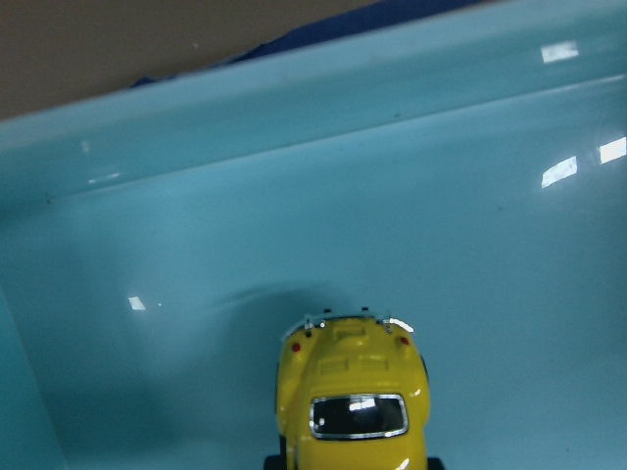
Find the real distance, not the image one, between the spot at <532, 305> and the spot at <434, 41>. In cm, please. 14.3 centimeters.
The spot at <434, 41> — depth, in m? 0.067 meters.
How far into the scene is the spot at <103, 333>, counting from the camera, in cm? 18.8 centimeters.
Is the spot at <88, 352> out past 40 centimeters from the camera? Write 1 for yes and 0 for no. 0
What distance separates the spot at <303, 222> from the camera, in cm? 17.6 centimeters.
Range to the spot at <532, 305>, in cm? 17.8 centimeters.
